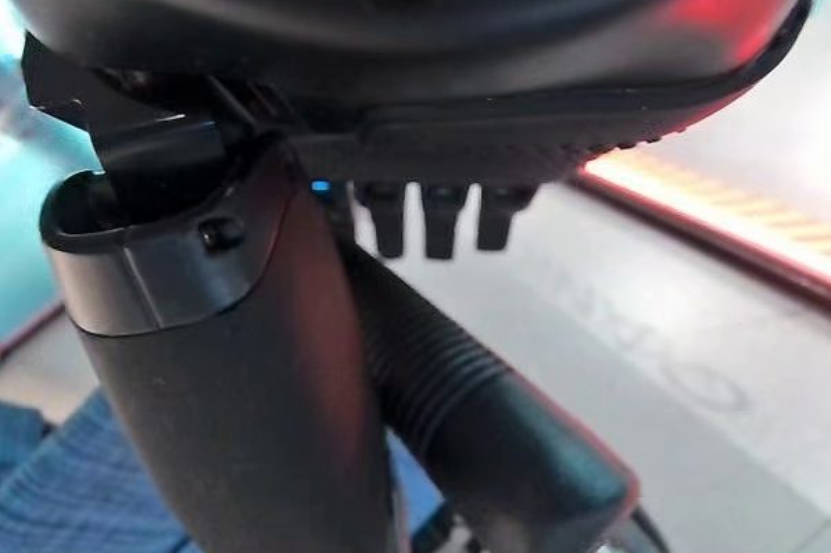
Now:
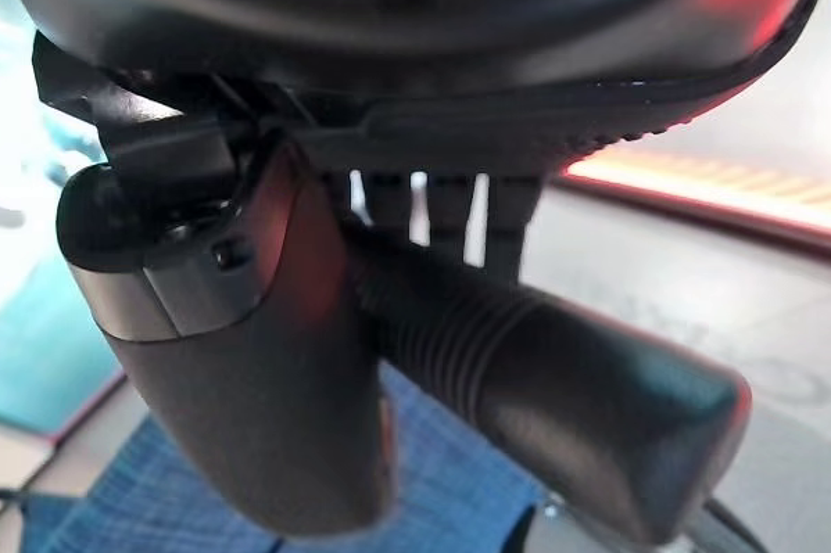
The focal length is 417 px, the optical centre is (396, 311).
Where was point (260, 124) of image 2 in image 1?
on the gripper
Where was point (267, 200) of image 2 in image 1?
on the gripper
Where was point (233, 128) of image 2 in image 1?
on the gripper
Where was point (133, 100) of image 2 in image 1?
moved
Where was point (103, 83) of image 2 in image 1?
on the gripper
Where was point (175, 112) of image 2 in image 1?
moved
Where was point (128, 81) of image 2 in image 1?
on the gripper
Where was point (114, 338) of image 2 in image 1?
on the gripper
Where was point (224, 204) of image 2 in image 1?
on the gripper
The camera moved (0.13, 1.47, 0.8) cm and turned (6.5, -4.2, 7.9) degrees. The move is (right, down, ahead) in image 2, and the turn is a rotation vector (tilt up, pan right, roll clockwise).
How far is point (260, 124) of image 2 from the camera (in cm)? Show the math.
Same point in image 1: it moves with the camera, so can't triangulate
Estimated depth ≈ 6.1 cm
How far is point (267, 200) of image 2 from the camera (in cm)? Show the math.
Same point in image 1: it moves with the camera, so can't triangulate
Estimated depth ≈ 6.0 cm
